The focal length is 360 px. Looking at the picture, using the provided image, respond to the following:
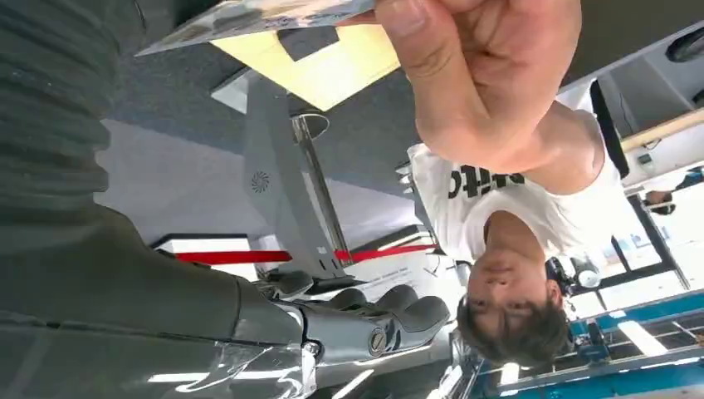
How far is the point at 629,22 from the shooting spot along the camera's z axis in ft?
0.797

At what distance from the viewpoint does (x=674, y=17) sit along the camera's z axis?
232 mm

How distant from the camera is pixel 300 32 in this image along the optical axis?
1.440 feet

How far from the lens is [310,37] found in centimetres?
44.7
